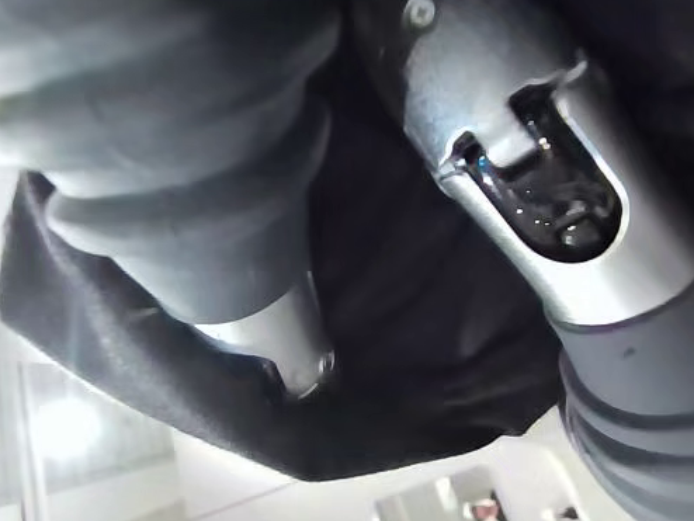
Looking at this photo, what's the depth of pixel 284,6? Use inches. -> 2.9
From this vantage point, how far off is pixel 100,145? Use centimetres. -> 7.4
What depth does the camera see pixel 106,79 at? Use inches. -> 2.7
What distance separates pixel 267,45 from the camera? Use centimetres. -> 7.4
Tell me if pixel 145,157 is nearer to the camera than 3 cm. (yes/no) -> no
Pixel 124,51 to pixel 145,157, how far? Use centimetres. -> 1.8
